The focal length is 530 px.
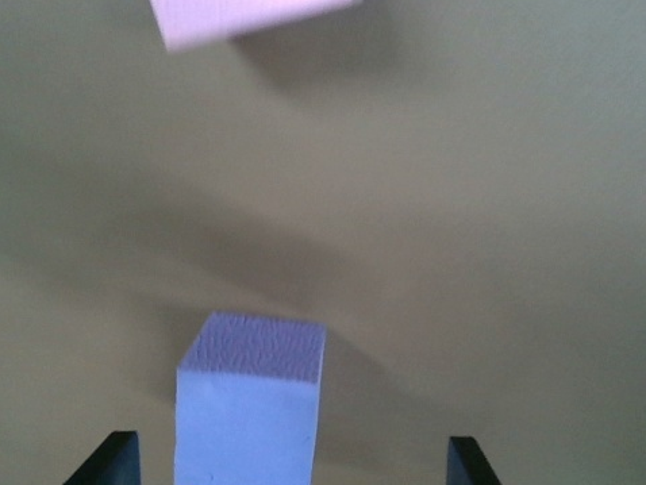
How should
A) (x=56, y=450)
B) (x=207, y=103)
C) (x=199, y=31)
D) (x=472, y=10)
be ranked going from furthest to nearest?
(x=56, y=450), (x=207, y=103), (x=472, y=10), (x=199, y=31)

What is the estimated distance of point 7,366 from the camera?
0.981 feet

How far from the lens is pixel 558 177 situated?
0.22 m

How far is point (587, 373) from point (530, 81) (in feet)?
0.48

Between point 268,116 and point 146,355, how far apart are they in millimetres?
149

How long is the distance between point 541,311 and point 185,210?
0.577 feet

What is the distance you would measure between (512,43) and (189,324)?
0.655 feet

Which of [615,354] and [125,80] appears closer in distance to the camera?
[125,80]

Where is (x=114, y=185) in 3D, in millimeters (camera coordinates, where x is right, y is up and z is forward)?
(-98, 27, 248)

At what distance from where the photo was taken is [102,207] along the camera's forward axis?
0.25 m

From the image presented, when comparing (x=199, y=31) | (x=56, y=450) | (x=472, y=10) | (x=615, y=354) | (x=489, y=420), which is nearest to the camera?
(x=199, y=31)

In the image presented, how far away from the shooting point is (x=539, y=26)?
0.20 m

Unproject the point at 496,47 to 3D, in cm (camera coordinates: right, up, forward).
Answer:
(6.8, 7.6, 20.6)

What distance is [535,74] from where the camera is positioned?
0.21 m

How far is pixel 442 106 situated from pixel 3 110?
0.643 ft

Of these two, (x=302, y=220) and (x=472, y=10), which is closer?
(x=472, y=10)

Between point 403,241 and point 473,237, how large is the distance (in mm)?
32

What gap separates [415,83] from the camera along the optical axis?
21.5 centimetres

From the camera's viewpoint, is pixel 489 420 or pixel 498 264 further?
pixel 489 420

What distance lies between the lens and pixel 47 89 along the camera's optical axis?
234mm

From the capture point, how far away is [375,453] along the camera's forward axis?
293 millimetres

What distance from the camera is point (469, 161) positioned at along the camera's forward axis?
0.737 ft

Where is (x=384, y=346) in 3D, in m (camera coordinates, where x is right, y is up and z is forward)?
(0.031, -0.053, 0.266)
